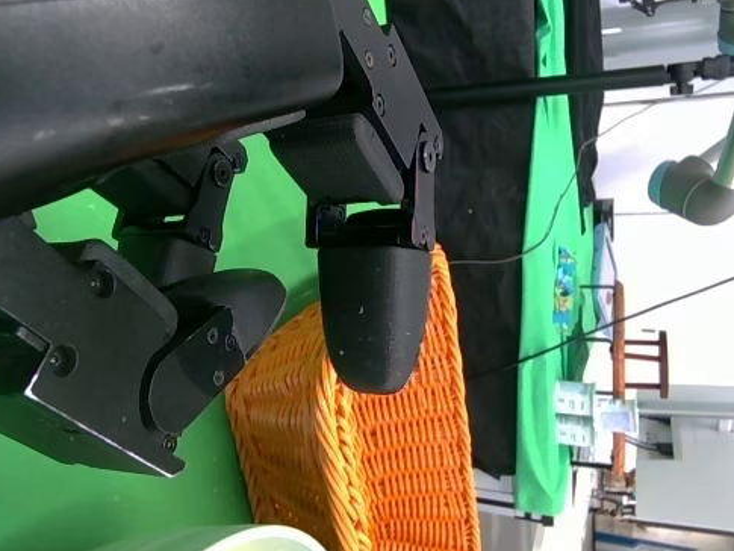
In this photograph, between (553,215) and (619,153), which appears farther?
(619,153)

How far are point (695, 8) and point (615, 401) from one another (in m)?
0.898

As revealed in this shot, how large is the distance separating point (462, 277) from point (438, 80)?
0.916 ft

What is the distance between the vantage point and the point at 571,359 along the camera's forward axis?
104.8 cm

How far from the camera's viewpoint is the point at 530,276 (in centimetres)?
84.2

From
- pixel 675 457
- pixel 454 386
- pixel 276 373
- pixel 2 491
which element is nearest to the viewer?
pixel 2 491

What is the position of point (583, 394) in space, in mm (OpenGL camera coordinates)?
(333, -182, -925)

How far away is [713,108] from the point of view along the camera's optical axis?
151.7cm

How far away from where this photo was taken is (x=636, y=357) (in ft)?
3.537

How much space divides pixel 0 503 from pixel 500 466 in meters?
0.841

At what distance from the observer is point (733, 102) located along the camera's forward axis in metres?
1.494

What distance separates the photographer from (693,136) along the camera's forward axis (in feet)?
5.151

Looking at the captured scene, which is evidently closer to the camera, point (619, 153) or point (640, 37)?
point (640, 37)

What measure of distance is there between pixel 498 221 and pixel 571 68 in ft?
1.214

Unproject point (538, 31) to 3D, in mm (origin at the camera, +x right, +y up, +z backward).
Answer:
(222, 318, -758)

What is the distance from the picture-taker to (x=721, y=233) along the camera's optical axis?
1685mm

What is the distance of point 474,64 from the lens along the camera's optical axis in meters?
0.777

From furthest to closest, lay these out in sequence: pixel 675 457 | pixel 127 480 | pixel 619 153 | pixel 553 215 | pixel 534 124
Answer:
pixel 619 153, pixel 675 457, pixel 553 215, pixel 534 124, pixel 127 480

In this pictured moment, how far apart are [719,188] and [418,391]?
1069 millimetres

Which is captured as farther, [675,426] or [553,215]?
[675,426]

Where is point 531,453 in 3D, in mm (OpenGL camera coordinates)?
(247, -266, -901)

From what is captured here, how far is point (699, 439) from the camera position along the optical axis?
127.5cm

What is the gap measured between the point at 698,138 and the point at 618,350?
0.880 metres
